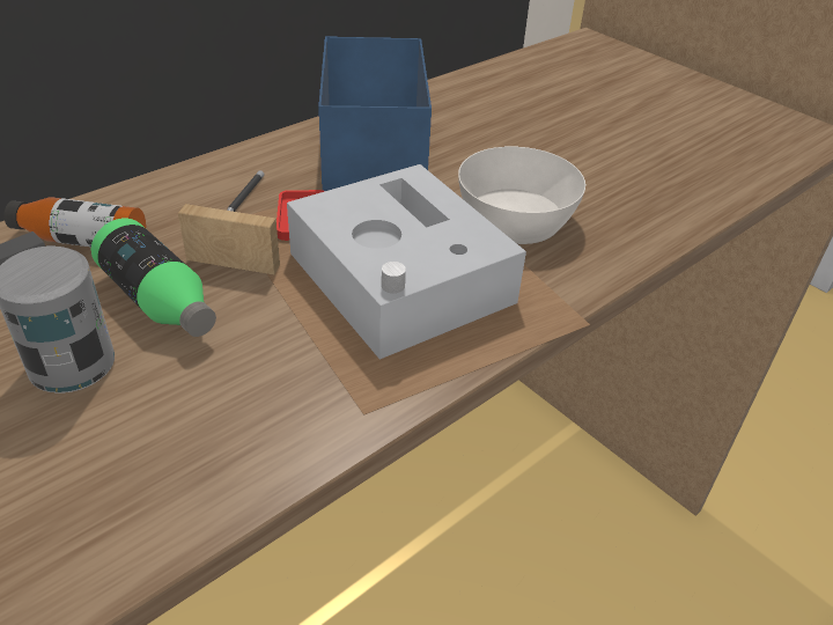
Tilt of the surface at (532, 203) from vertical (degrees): 90 degrees
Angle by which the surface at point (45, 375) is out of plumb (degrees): 0 degrees
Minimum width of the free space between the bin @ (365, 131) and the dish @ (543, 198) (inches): 2 inches
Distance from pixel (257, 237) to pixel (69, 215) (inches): 8 inches
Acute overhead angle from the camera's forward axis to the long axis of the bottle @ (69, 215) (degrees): 83 degrees
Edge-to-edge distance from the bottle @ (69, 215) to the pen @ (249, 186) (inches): 3 inches
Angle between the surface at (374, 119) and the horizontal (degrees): 90 degrees
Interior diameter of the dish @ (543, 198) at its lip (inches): 6 inches
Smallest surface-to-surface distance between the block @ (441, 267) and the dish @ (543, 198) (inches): 1 inch
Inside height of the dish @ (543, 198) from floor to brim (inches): 2 inches
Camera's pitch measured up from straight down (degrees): 49 degrees
